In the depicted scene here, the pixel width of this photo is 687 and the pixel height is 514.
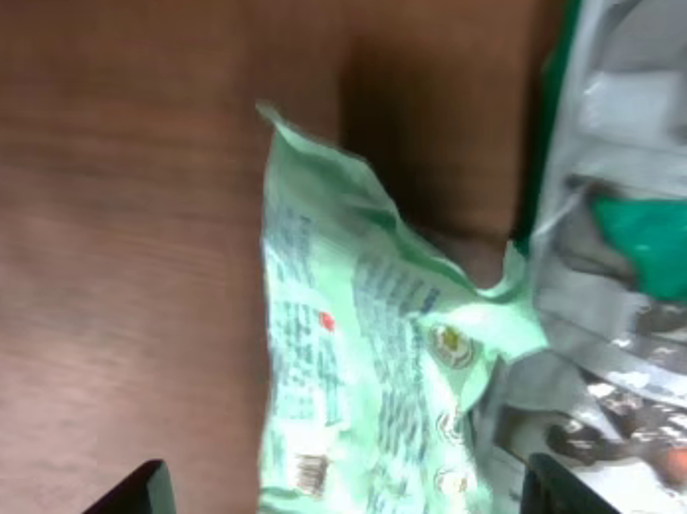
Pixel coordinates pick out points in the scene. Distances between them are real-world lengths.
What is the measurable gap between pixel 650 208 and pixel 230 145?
107 millimetres

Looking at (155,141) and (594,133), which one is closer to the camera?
(594,133)

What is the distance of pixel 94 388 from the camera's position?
0.221m

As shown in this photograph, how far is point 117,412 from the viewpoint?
22.2 centimetres

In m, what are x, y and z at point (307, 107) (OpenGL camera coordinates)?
(-0.009, 0.039, -0.169)

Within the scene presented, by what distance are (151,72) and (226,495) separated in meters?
0.143

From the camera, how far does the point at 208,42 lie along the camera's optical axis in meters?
0.168

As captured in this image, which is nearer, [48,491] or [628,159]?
[628,159]

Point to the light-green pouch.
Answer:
[381, 394]

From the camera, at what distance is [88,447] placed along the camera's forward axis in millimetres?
232

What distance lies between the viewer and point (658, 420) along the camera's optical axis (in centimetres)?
15.8

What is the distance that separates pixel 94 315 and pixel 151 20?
9.5 cm

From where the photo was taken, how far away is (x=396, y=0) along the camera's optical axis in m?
0.154

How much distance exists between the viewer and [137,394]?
21.7 cm

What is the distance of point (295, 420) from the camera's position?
0.561ft

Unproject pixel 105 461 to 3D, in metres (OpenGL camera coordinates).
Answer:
(-0.086, -0.074, -0.232)

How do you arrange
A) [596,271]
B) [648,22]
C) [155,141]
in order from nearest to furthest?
1. [648,22]
2. [596,271]
3. [155,141]

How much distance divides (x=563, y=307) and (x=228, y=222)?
0.095 metres
